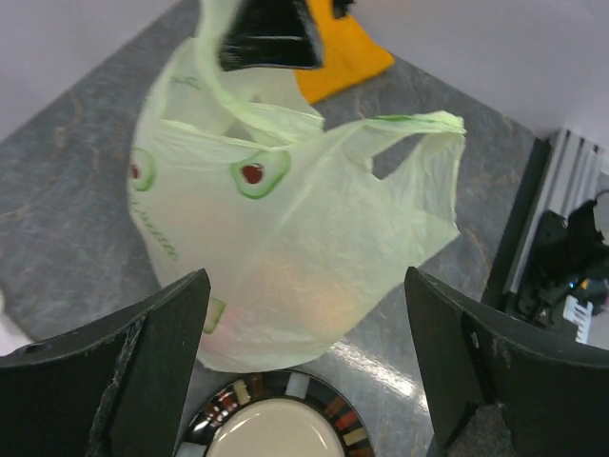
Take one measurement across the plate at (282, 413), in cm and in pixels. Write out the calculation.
Actual size ≈ 17.9 cm
Opposite edges: (198, 413), (356, 413)
Size in pixels = 356 − 198 = 158 px
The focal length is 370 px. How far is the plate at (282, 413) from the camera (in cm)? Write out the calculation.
Depth = focal length × actual size / size in pixels = 370 × 17.9 / 158 = 41.9 cm
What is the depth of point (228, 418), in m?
0.417
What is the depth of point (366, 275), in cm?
39.5
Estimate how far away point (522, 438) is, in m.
0.070
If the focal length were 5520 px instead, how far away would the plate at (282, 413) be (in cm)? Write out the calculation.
Depth = focal length × actual size / size in pixels = 5520 × 17.9 / 158 = 625.4 cm
